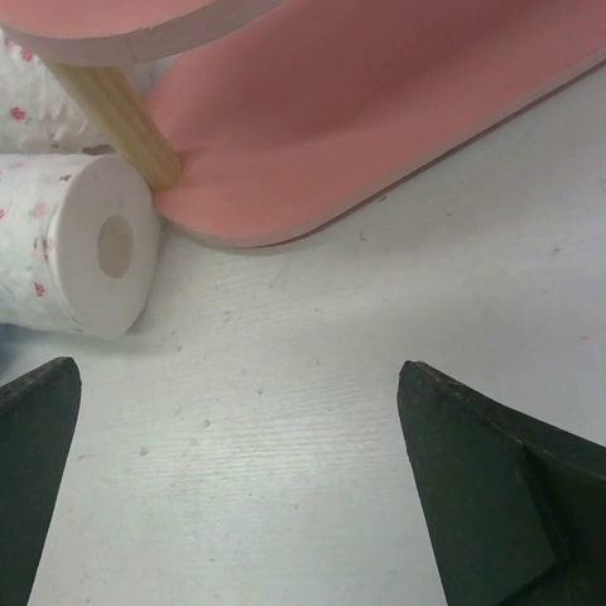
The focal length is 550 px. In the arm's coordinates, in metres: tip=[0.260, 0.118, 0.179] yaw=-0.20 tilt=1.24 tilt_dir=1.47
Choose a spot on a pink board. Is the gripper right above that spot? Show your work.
Pink board: at (309, 107)
Spot straight below the gripper: (327, 440)
Error right in the image ≈ 0.003 m
Error up in the image ≈ 0.208 m
Image right, in the arm's axes = (cos(yaw), sin(yaw)) = (cos(-0.20), sin(-0.20)) = (0.980, -0.199)
Image up, in the arm's axes = (-sin(yaw), cos(yaw)) = (0.199, 0.980)
Move = error right × image right + error up × image up = 0.003 × (0.980, -0.199) + 0.208 × (0.199, 0.980) = (0.044, 0.203) m
Goal = tip + move = (0.260, 0.118) + (0.044, 0.203) = (0.304, 0.321) m
Length of the move = √(0.044² + 0.203²) = 0.208 m
Lined up (within 0.02 m)? 0.208 ≥ 0.02, so no
